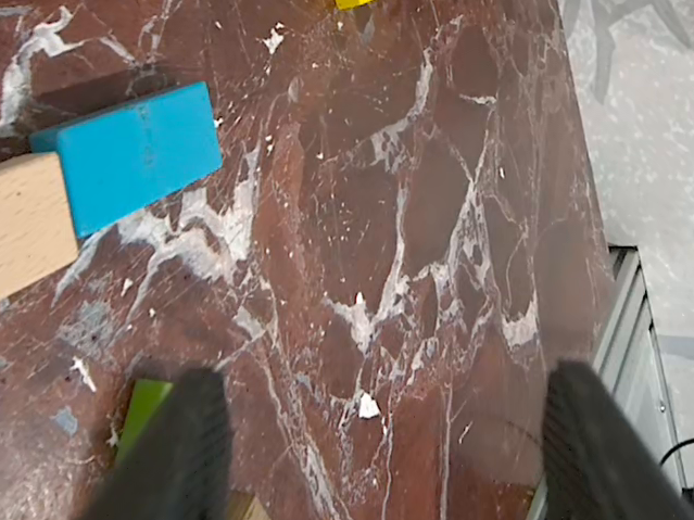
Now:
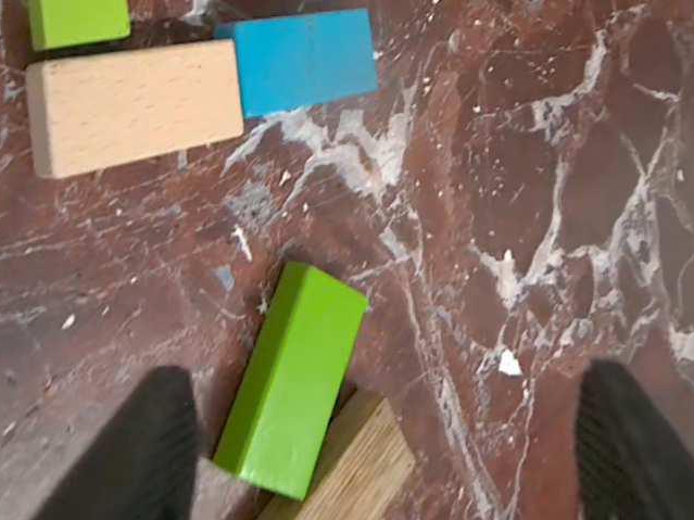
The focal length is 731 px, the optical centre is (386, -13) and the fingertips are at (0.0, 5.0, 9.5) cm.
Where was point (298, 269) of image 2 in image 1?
[149, 385]
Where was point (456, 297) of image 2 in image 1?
[314, 358]
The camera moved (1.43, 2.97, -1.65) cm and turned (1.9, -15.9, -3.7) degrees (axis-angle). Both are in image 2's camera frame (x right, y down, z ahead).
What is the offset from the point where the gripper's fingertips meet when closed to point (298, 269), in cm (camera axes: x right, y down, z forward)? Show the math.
Match in image 1: (149, 385)
Lens distortion: small
Corrected for the turn = (149, 385) rotated by (-1.9, 15.9, 3.7) degrees = (333, 385)
Disparity in y = 385 − 269 = 116 px
Pixels from centre = 385 − (-13) = 398 px
Depth = (focal length × move down − pixels from centre × move ahead) / disparity = (731 × 2.97 − 398 × (-1.65)) / 116 = (2171.07 − (-656.7)) / 116 = 2827.77 / 116 = 24.4 cm
Right of the camera ≈ -3.0 cm
Down from the camera ≈ 8.8 cm
Offset = (right, down, depth) − fingertips = (-3.0, 8.8, 24.4) − (0.0, 5.0, 9.5) = (-3.0, 3.8, 14.9) cm
Between the fingers? no
